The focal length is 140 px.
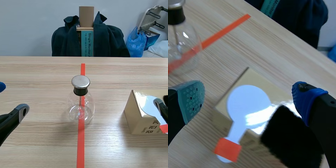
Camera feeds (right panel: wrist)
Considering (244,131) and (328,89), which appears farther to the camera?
(328,89)

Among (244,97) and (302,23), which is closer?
(244,97)

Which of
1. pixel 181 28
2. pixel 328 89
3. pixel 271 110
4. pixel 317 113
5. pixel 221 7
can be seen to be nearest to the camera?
pixel 317 113

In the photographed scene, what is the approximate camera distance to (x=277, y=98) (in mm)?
233

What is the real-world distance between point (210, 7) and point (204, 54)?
0.21 metres

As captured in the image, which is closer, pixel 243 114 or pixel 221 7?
pixel 243 114

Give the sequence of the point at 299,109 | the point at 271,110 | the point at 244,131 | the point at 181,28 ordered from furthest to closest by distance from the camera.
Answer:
the point at 181,28 → the point at 271,110 → the point at 244,131 → the point at 299,109

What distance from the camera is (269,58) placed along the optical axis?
1.380 feet

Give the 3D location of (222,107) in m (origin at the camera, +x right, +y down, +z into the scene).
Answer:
(-0.044, 0.035, 0.205)

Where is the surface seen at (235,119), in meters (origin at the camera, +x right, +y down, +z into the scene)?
(-0.023, 0.051, 0.200)

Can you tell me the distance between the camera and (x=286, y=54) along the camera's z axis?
1.485ft

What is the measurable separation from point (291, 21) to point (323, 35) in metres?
1.15

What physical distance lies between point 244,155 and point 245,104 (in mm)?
126

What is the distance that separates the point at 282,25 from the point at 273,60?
0.23 metres

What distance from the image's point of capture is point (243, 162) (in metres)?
0.27

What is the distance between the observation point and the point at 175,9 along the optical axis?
0.21 meters

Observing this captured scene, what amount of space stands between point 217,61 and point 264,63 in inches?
5.29

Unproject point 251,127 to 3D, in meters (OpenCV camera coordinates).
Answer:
(-0.001, 0.063, 0.199)

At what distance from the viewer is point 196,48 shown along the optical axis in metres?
0.28

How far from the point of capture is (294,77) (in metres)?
0.41

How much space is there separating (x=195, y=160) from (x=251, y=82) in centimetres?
17.4

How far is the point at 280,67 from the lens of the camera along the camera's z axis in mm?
414

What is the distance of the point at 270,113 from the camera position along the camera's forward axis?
21.7 cm
